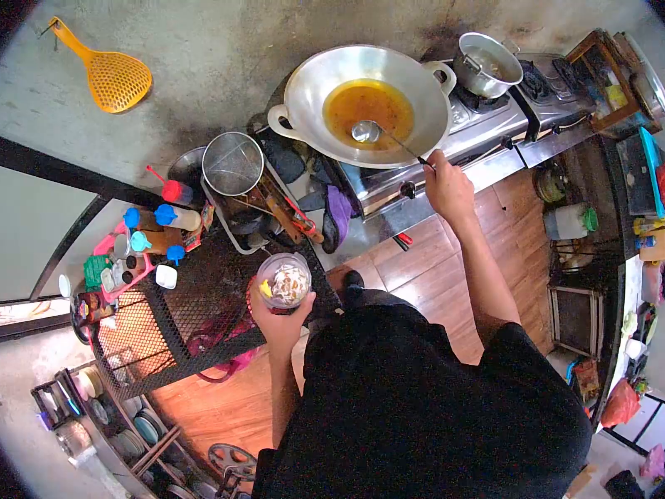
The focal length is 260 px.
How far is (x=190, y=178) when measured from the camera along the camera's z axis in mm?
709

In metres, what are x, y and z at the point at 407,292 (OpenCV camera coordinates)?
(0.464, 0.266, 1.527)

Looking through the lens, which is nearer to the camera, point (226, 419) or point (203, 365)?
point (203, 365)

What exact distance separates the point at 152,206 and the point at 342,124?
0.565 meters

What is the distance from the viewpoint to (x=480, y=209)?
1.538 metres

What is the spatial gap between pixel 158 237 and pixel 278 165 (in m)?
0.452

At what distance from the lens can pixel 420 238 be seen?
1.471 meters

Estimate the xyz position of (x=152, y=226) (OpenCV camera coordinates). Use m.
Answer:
(-0.591, -0.077, 0.683)

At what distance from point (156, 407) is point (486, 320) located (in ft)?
7.344

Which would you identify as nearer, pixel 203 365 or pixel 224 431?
pixel 203 365

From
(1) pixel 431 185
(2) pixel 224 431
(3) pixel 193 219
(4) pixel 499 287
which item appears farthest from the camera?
(2) pixel 224 431

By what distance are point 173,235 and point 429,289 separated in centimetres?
140.6

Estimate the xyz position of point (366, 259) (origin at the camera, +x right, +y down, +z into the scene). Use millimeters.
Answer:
(202, 59, 1531)

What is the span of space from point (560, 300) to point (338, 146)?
77.65 inches

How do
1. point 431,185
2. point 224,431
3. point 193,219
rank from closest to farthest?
point 431,185 → point 193,219 → point 224,431

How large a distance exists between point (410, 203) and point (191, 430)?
2.127 m

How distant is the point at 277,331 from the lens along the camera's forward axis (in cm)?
41.6

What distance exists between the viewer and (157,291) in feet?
2.472

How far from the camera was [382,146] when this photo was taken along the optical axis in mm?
571

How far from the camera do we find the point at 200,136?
638mm

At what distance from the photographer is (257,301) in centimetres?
41.2

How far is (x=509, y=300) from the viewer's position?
34.1cm

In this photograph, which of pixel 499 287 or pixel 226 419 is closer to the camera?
pixel 499 287
